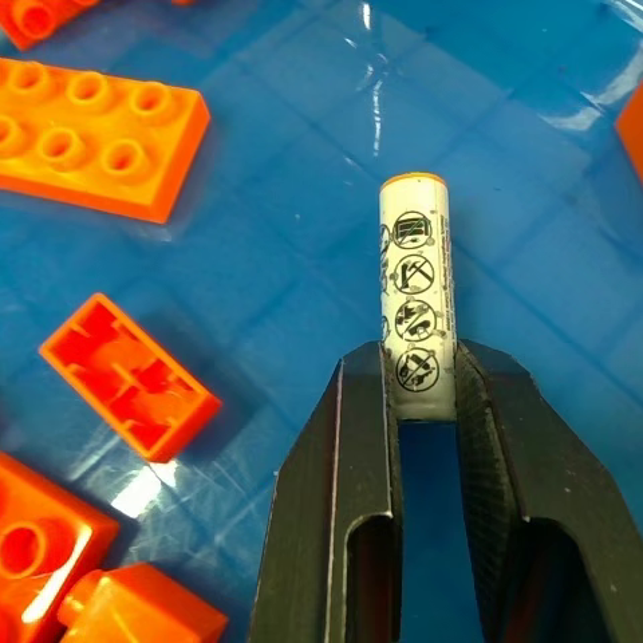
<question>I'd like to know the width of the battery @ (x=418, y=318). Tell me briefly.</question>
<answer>The width across the battery @ (x=418, y=318) works out to 1.3 cm.</answer>
